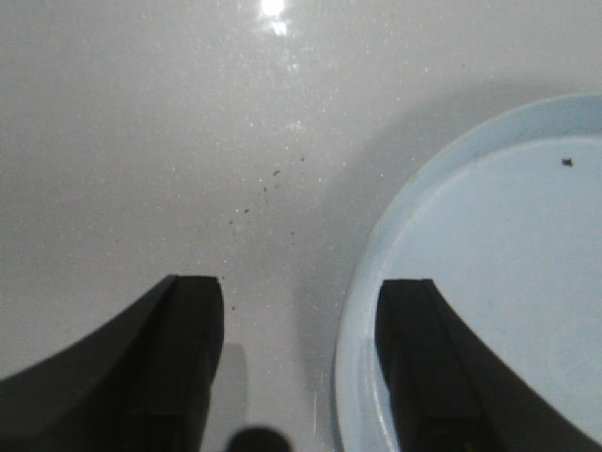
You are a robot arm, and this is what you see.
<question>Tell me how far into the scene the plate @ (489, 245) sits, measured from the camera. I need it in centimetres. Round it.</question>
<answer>Estimated at 17 cm.</answer>
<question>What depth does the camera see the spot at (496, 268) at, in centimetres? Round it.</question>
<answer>It's 17 cm away.</answer>
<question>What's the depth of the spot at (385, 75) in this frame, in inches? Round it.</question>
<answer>Somewhere near 7 in.</answer>
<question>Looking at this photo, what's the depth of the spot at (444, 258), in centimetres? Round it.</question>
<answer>That's 17 cm.</answer>
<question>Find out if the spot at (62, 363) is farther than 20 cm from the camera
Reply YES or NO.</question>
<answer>NO</answer>
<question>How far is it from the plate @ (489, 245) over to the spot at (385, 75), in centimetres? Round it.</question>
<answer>Approximately 7 cm.</answer>
